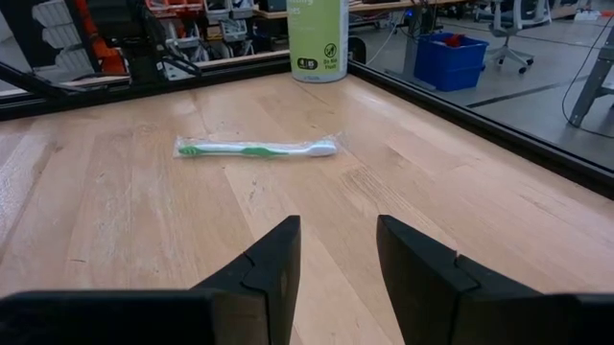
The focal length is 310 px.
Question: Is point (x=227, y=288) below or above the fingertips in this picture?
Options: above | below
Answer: below

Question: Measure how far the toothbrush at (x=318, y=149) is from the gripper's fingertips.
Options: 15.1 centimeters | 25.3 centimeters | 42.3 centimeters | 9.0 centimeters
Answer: 25.3 centimeters

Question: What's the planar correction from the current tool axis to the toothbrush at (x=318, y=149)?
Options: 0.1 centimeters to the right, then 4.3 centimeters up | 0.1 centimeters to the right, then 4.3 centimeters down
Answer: 0.1 centimeters to the right, then 4.3 centimeters down

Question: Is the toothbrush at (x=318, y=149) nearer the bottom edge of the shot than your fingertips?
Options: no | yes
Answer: no

